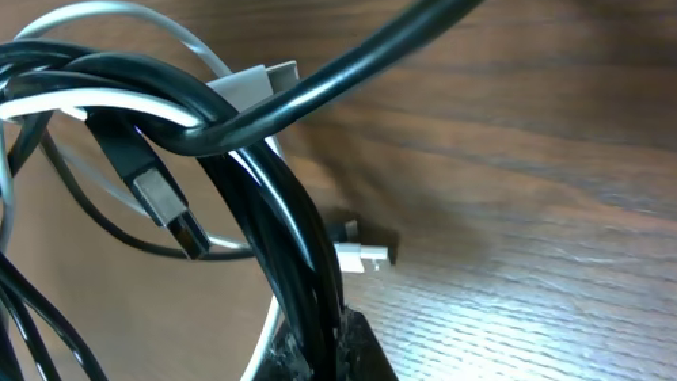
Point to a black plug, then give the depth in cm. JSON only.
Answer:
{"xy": [164, 205], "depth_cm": 9.4}

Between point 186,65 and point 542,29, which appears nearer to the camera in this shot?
point 542,29

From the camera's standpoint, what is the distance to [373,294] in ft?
0.653

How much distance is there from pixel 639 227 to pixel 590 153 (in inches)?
1.08

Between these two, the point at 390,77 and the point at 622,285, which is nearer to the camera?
the point at 622,285

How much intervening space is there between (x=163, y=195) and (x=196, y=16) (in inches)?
8.02

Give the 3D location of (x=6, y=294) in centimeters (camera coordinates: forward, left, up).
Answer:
(12.3, 9.9, -3.1)

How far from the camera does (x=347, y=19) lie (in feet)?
0.664

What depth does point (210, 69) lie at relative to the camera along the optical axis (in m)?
0.253

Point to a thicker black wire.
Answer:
[358, 61]

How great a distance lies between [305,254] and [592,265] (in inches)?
4.47

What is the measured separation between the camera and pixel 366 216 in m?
0.200

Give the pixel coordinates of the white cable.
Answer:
(88, 102)

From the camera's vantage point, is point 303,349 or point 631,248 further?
point 631,248

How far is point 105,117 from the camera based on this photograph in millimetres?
91

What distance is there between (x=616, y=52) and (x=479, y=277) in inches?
3.51

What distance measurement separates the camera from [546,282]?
0.523 ft

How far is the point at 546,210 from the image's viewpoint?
159 millimetres

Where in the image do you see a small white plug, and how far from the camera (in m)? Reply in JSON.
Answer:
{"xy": [365, 255], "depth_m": 0.196}

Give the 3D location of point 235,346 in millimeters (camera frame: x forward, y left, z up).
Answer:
(253, 61, -92)

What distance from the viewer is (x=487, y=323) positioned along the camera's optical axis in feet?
0.561
